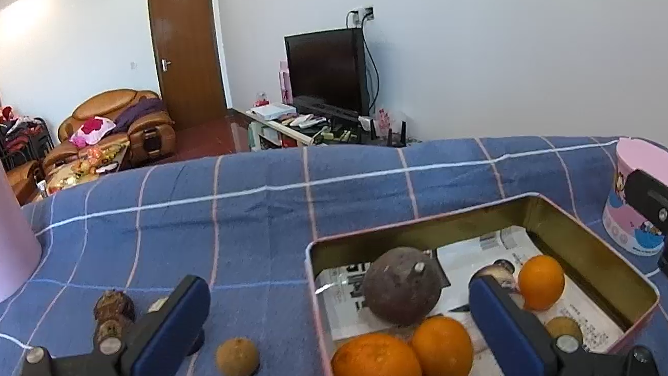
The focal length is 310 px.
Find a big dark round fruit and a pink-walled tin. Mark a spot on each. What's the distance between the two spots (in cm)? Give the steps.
Big dark round fruit: pixel (401, 287), depth ≈ 17.0 cm
Pink-walled tin: pixel (598, 248), depth ≈ 16.4 cm
Offset in the image plane ≈ 15.1 cm
Depth offset = 17.0 - 16.4 = 0.6 cm
Distance = √(offset in the image plane² + depth offset²) = √(15.1² + 0.6²) = 15.1 cm
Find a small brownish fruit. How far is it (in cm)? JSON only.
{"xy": [563, 328], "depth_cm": 13.5}
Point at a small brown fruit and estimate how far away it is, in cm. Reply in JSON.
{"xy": [237, 357], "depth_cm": 15.5}
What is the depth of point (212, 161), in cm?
30.2
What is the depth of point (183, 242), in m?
0.26
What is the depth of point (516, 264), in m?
0.22
